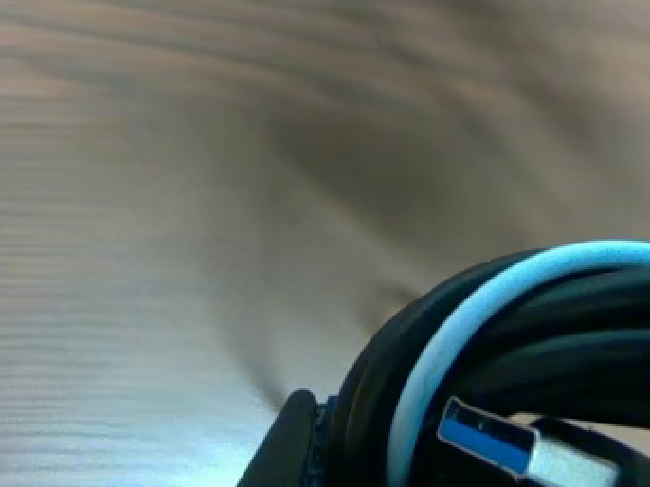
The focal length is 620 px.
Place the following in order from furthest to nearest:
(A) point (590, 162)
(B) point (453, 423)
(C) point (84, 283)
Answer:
(A) point (590, 162)
(C) point (84, 283)
(B) point (453, 423)

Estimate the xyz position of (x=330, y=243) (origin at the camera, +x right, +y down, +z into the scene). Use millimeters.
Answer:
(3, 0, 240)

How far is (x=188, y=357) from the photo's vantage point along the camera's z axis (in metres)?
0.232

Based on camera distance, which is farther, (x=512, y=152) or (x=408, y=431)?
(x=512, y=152)

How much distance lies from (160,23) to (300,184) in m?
0.083

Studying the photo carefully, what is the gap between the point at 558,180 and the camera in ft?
0.824

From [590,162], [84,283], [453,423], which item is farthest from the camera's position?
[590,162]

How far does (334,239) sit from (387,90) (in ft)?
0.214

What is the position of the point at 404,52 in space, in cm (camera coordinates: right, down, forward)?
(3.3, -7.9, 24.9)

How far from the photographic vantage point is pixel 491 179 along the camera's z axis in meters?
0.248

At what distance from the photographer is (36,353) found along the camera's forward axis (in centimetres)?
22.8

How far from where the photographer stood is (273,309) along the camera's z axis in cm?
23.6

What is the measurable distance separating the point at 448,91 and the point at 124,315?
153 mm

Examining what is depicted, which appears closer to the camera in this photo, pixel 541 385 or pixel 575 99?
pixel 541 385

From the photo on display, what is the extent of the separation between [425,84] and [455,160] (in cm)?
3.4

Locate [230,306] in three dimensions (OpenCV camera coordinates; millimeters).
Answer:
(-35, 23, 235)

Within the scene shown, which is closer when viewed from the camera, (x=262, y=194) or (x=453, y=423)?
(x=453, y=423)

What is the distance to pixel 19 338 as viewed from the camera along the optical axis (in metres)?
0.228

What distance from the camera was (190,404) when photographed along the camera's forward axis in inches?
9.09

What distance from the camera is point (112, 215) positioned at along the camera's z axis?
23.4 centimetres

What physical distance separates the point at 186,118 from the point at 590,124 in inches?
6.62

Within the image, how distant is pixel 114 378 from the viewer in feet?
0.753

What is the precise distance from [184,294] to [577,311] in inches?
6.80
